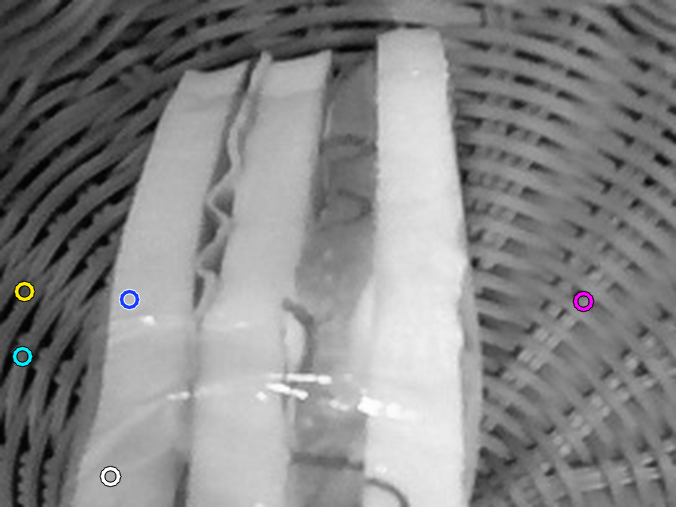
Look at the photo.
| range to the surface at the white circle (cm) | 13.0 |
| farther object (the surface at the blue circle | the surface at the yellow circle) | surface at the yellow circle |
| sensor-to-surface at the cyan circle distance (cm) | 20.1 |
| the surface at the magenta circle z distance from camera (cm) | 19.5 |
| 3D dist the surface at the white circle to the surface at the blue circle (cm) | 2.6 |
